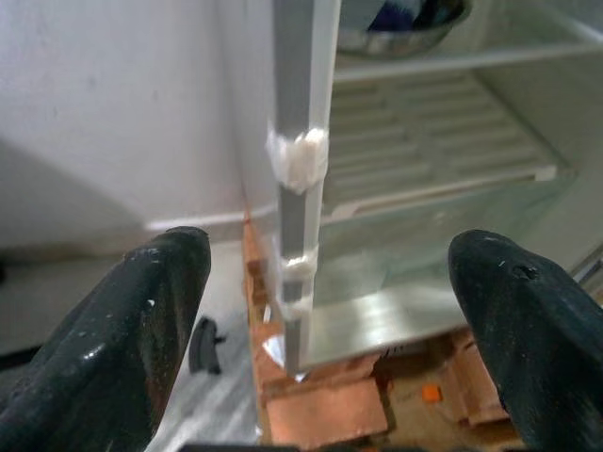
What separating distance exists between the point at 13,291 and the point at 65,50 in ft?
1.882

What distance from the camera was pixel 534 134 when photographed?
495 mm

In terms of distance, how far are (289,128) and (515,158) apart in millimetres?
367

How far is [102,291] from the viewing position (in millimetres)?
65

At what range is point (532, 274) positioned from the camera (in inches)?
2.80

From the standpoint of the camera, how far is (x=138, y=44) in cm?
56.9

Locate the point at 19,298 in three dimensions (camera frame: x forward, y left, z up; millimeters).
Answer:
(837, 625, -154)

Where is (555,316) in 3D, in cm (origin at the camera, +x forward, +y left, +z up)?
(6.3, -4.1, -1.5)

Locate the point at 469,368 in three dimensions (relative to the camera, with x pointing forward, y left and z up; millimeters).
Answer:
(649, -282, -240)

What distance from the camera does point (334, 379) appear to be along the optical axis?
2.211 ft

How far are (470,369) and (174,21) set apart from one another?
722mm

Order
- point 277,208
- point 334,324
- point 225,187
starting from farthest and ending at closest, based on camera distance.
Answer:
point 225,187, point 334,324, point 277,208

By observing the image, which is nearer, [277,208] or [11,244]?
[277,208]

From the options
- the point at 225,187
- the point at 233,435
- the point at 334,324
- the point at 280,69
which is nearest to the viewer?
the point at 280,69

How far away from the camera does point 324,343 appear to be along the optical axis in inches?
22.49

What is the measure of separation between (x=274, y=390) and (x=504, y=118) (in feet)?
1.790

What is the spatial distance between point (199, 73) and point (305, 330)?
0.446 metres

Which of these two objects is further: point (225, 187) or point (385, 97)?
point (225, 187)

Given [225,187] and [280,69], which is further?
[225,187]

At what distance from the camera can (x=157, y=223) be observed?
2.865 ft

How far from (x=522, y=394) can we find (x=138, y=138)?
2.439ft

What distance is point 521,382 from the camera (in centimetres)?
7.1

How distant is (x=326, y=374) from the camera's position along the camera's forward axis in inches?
25.53
